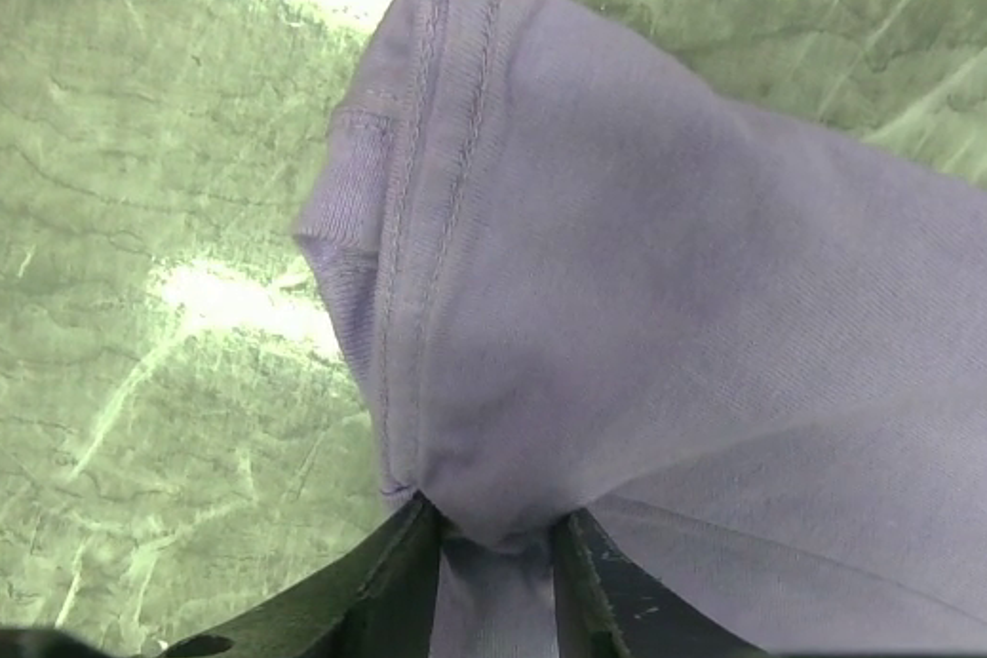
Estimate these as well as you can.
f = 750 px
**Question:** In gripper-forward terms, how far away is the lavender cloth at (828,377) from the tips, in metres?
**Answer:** 0.017

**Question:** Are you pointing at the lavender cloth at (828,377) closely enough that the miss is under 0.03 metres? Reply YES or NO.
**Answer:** NO

